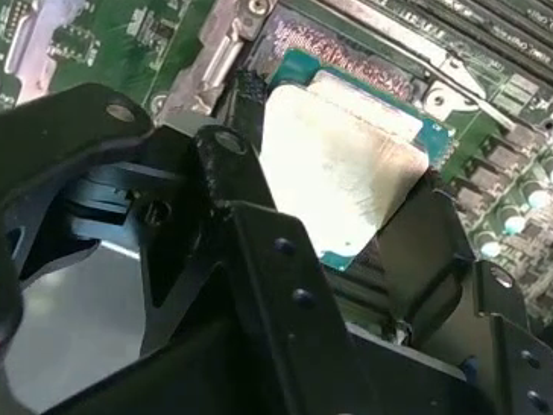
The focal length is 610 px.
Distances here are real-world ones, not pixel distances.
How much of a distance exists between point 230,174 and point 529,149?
15.7 centimetres

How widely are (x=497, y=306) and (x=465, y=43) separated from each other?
0.117 m

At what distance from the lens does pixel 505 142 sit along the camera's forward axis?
8.53 inches

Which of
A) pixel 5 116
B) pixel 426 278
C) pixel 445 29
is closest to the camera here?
pixel 5 116

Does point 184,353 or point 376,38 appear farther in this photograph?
point 376,38

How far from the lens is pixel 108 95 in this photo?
106 mm

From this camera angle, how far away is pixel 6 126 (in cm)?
8.6

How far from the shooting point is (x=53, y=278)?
0.734 feet

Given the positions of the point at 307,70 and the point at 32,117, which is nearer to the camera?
the point at 32,117

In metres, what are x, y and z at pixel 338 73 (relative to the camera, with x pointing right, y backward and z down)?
(0.014, -0.134, -0.030)

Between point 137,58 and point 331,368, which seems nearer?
point 331,368

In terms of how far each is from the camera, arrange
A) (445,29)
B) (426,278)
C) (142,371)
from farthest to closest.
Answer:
1. (445,29)
2. (426,278)
3. (142,371)

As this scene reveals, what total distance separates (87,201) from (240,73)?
52 mm

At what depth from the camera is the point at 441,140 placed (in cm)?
14.2

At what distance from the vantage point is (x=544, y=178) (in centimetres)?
22.7

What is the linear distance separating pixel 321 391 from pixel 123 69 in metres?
0.168

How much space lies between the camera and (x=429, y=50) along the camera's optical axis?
0.653ft

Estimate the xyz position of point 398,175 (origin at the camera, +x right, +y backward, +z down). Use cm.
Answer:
(3.0, -14.5, -0.8)

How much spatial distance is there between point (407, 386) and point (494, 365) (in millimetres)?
15

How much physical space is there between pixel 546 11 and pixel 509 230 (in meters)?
0.085

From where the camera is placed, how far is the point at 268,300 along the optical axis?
0.247ft

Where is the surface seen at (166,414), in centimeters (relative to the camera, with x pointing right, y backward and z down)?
(-1.2, -6.5, 2.2)

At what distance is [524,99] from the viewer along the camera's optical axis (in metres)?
0.210
